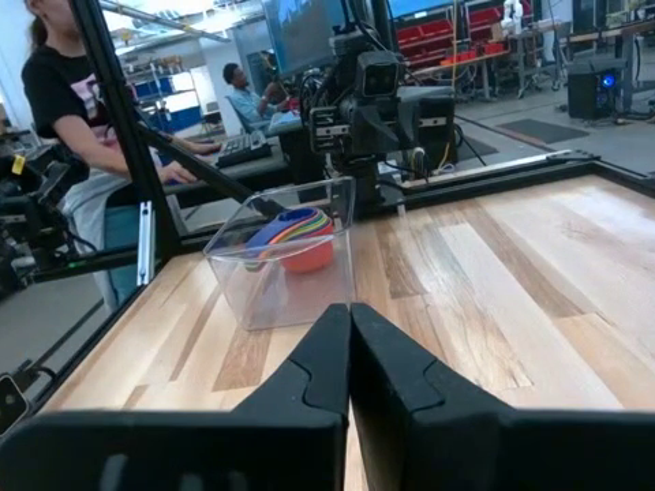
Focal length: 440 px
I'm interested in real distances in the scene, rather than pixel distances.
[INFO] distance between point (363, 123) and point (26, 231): 0.68 meters
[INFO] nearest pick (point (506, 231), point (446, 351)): point (446, 351)
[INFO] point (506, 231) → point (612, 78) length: 5.22 meters
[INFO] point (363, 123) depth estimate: 0.54 meters
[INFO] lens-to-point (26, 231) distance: 0.80 meters
